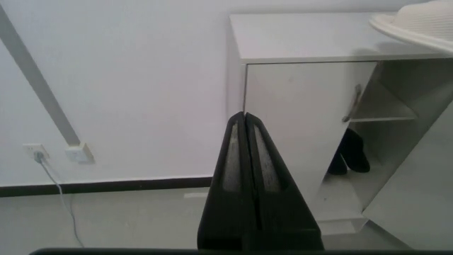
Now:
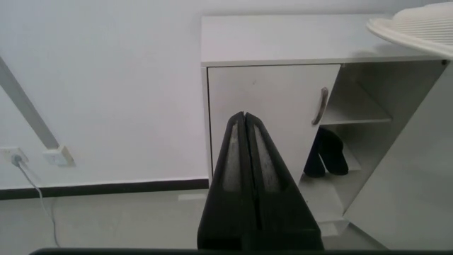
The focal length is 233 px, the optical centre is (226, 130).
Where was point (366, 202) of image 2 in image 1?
[387, 200]
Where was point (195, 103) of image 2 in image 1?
[216, 101]
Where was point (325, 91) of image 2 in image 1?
[359, 88]
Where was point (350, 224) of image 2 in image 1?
[368, 222]
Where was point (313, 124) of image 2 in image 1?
[344, 121]
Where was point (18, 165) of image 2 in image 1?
[40, 161]
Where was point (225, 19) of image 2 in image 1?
[253, 17]
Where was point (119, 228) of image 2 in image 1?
[137, 225]
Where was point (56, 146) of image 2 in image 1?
[78, 143]
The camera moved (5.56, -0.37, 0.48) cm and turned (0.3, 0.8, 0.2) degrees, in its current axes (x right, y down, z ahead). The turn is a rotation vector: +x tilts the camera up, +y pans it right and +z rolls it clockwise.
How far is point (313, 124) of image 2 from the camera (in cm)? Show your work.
Match in image 1: (344, 121)
Lens distortion: small
With the camera's turn undone = (344, 121) rotated by (-0.3, -0.8, -0.2) degrees = (340, 122)
Parallax in x = 340 - 313 = 27 px
Pixels from centre = 340 - 226 = 114 px
Depth = (focal length * move right - pixels from centre * move ahead) / parallax = (233 * 5.56 - 114 * 0.48) / 27 = (1295.48 - 54.72) / 27 = 1240.76 / 27 = 46.0 cm
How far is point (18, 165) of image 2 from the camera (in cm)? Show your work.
Match in image 1: (40, 161)
Lens distortion: small
With the camera's turn undone = (40, 161) rotated by (-0.3, -0.8, -0.2) degrees = (35, 163)
Parallax in x = 35 - 18 = 17 px
Pixels from centre = 35 - 226 = -191 px
Depth = (focal length * move right - pixels from centre * move ahead) / parallax = (233 * 5.56 - (-191) * 0.48) / 17 = (1295.48 - (-91.68)) / 17 = 1387.16 / 17 = 81.6 cm
